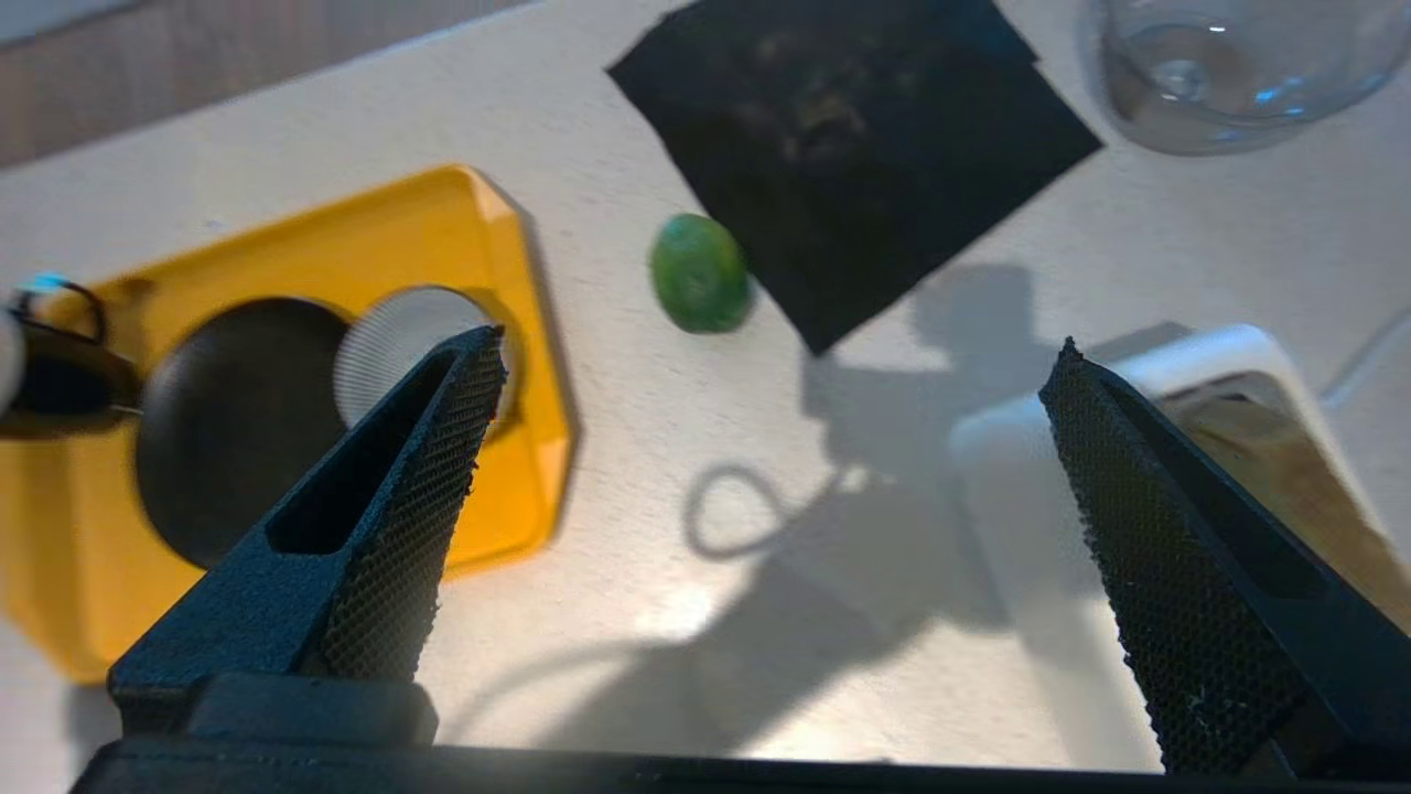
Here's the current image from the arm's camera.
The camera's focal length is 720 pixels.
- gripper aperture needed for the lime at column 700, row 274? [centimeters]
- 6.1 centimeters
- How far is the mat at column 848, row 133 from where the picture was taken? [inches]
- 19.2 inches
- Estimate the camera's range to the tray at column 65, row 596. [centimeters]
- 51.4 centimeters
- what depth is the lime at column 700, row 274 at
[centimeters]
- 44.0 centimeters
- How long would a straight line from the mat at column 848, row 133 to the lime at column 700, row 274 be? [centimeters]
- 15.2 centimeters
